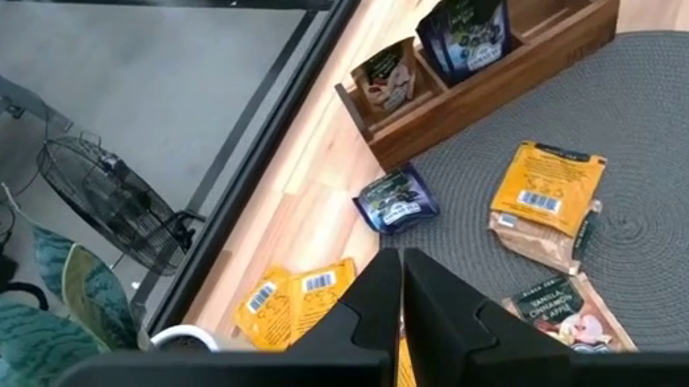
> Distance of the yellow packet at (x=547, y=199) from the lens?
32.1 cm
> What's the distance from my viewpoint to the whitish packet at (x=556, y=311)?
28.9 cm
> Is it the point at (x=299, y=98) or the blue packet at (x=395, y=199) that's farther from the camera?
the point at (x=299, y=98)
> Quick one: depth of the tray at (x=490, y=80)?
35.9 cm
